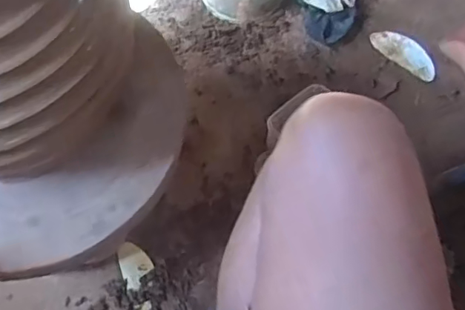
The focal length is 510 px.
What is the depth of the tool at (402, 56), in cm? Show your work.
Edge pixels: (370, 34), (435, 76)
Real size across the view: about 15.5 cm
Size in the image = sqrt((435 - 370)^2 + (76 - 34)^2) = 77 px
Distance = focal length * real size / size in the image = 510 * 15.5 / 77 = 102.7 cm
